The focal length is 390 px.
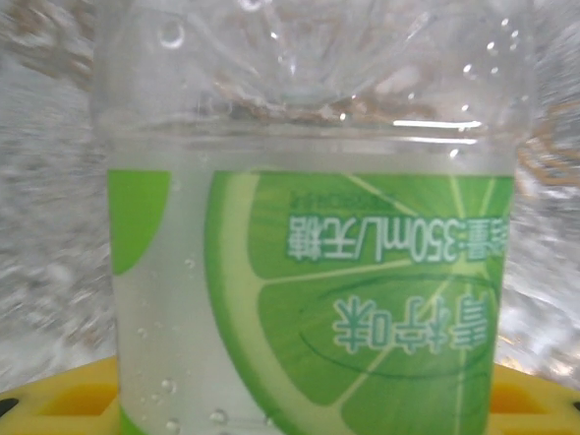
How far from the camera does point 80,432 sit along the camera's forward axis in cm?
5.6

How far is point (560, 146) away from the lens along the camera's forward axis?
0.139 metres

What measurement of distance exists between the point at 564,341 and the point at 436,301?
0.128 metres

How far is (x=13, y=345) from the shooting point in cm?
14.2

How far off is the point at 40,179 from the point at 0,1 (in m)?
0.064

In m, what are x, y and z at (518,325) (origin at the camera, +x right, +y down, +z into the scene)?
(0.085, 0.040, 0.143)

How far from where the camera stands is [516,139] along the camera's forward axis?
0.137 m

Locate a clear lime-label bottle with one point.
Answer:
(312, 306)

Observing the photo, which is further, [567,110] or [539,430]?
[567,110]

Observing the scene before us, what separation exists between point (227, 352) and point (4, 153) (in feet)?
0.446

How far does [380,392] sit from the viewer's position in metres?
0.050

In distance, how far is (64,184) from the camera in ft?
0.455

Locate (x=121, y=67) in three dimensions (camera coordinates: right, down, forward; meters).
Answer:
(-0.059, -0.052, 0.133)

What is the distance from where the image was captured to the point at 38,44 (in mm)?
136

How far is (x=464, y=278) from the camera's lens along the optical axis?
5.4 cm

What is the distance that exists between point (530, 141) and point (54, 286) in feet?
0.597

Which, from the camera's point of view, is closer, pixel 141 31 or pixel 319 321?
pixel 319 321
